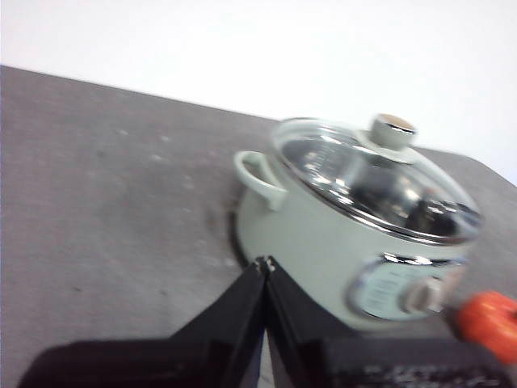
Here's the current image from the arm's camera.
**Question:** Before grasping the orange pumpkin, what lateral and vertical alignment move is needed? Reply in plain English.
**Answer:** The move is 24.4 cm right and 19.7 cm down.

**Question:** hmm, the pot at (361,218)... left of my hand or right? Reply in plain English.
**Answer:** Hmm, right.

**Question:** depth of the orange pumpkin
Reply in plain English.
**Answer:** 40.3 cm, roughly.

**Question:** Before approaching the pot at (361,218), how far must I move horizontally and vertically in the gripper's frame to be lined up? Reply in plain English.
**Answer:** To line the gripper up with the pot at (361,218) in its own frame, it should move 8.0 cm right and 5.2 cm down.

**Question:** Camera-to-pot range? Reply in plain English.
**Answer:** That's 30.1 cm.

